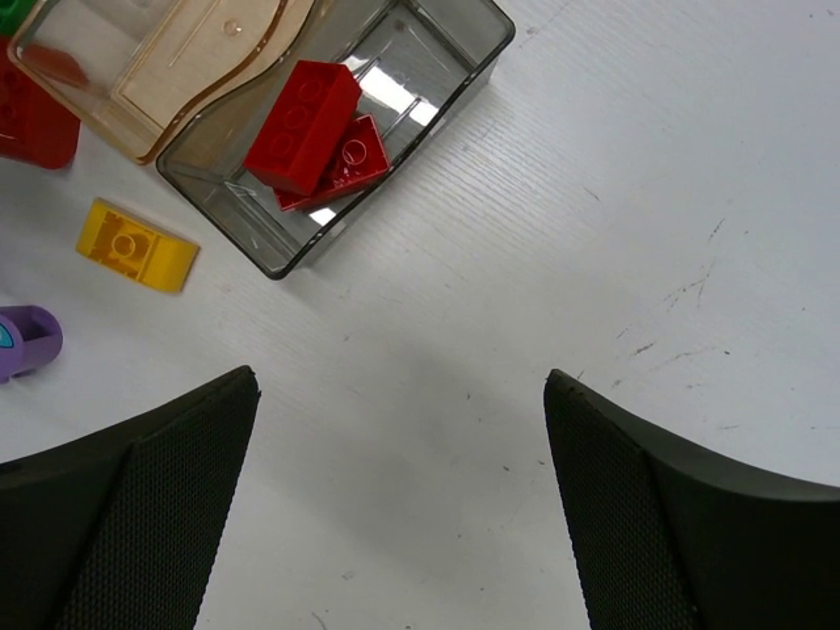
Input: If we want the red lego at pixel column 302, row 131 and the purple lego at pixel column 30, row 331 less likely to touch, which way should the purple lego at pixel column 30, row 331 be nudged sideways in the picture, right or left?
Output: Left.
Input: To push the purple lego at pixel column 30, row 331 closer to the red lego at pixel column 302, row 131, which way in the camera image should the gripper shove it, left or right?
Output: Right.
